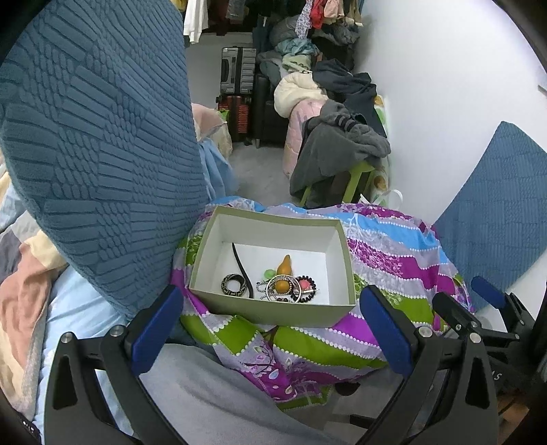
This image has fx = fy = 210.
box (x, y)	x=274, y=308
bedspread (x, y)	x=393, y=253
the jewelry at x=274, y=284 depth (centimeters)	39.2
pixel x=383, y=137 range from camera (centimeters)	76.6
